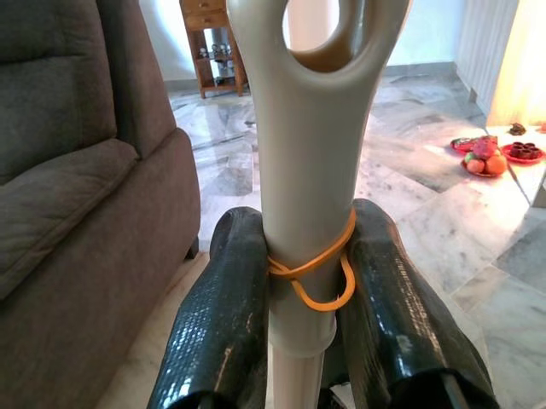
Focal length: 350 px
Pick the nearer of the surface at (188, 202) and the handle @ (306, 153).
The handle @ (306, 153)
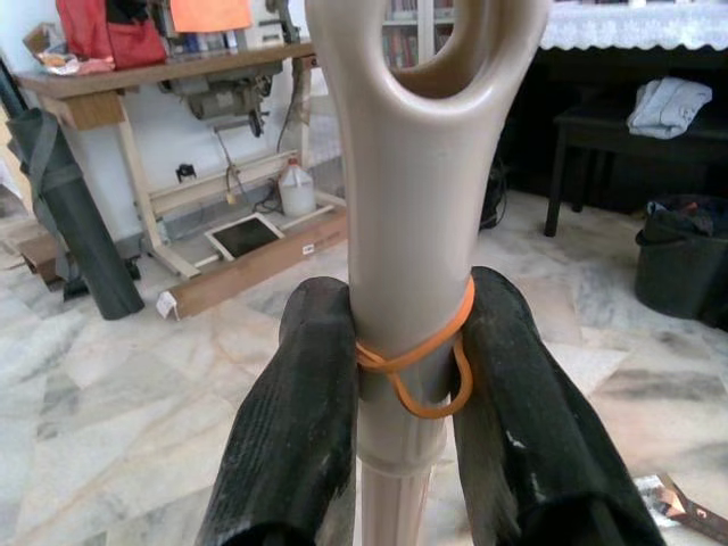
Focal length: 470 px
Pick the nearer of the surface at (618, 327) and the beige broom handle @ (406, 216).
The beige broom handle @ (406, 216)
